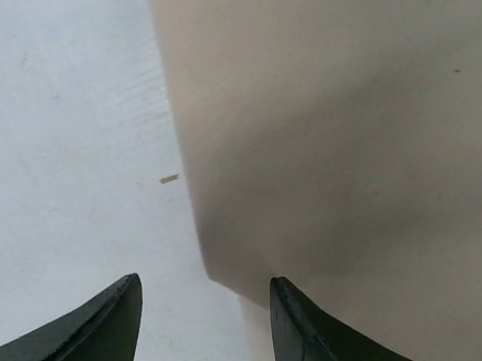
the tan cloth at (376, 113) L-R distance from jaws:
Right by 5 centimetres.
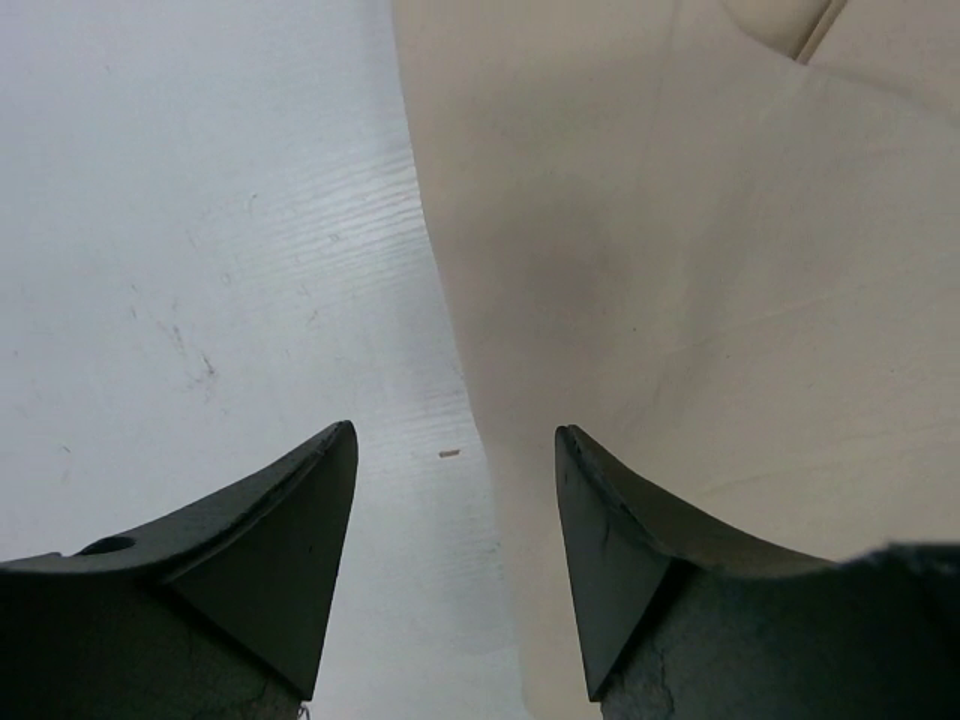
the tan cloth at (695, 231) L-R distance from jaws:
Right by 9 centimetres.
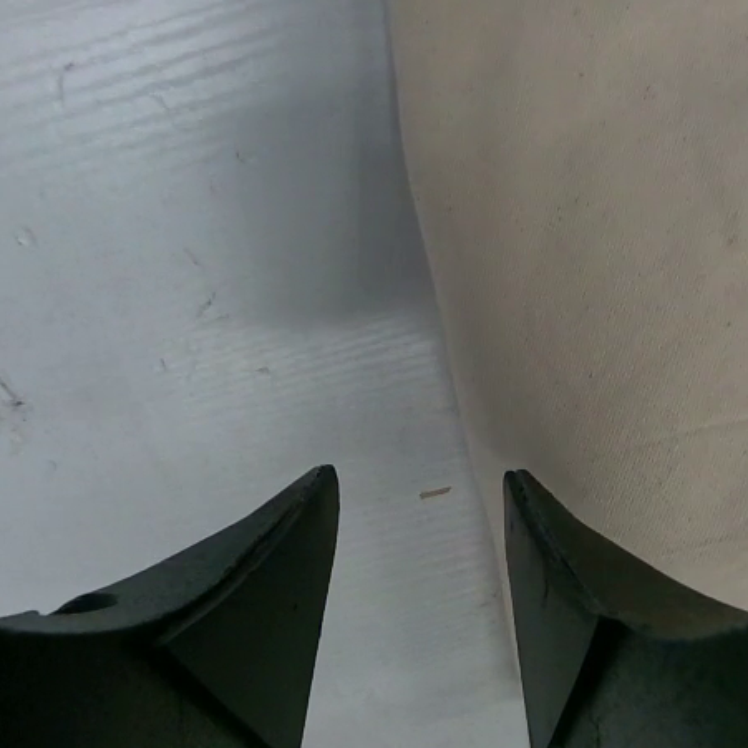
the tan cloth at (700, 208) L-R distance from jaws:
Right by 7 centimetres.
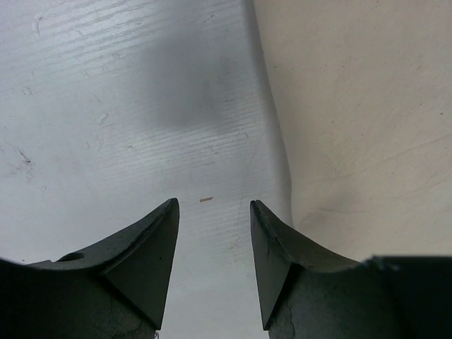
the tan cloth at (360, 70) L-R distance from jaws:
Right by 9 centimetres.
